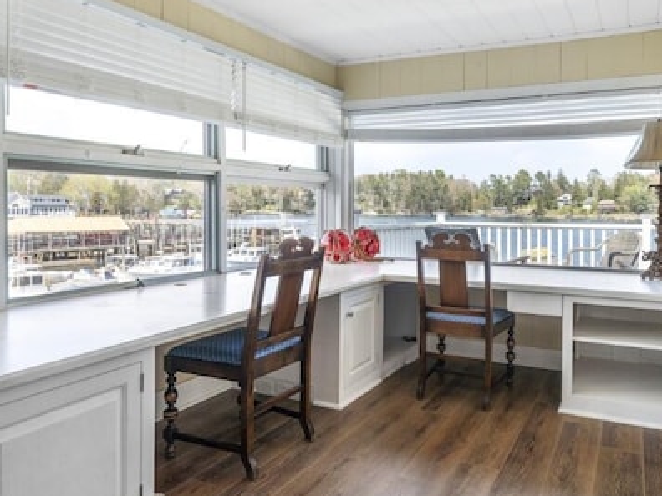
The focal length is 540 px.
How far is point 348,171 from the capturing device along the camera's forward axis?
4355mm

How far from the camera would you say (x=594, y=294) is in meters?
2.76

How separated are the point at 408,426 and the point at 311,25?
2513 millimetres

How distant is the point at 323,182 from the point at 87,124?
1977 mm

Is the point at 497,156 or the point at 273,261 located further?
the point at 497,156

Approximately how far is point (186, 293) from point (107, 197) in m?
0.63

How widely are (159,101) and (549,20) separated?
7.71 ft

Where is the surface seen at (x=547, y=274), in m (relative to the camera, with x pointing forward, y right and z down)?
(3.39, 1.43, 0.18)

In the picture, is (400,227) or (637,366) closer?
(637,366)

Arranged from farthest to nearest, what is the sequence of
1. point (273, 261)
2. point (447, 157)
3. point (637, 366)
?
point (447, 157) → point (637, 366) → point (273, 261)

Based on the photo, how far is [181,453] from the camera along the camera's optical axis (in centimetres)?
267

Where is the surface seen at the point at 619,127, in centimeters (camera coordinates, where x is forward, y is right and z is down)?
(330, 191, -80)

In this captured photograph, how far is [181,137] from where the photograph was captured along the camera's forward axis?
3.17 meters

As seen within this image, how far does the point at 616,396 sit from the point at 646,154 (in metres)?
1.34

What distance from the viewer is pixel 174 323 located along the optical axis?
7.00 feet

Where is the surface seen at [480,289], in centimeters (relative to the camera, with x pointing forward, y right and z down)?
(354, 101, 28)

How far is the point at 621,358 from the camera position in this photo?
344 centimetres

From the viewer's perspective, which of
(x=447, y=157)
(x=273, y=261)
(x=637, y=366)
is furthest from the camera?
(x=447, y=157)

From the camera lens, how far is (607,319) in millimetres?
3308

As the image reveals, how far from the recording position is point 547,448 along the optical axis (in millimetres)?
2515

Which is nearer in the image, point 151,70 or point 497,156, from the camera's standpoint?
point 151,70

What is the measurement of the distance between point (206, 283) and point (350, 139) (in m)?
1.83

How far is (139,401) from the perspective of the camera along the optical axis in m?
1.95
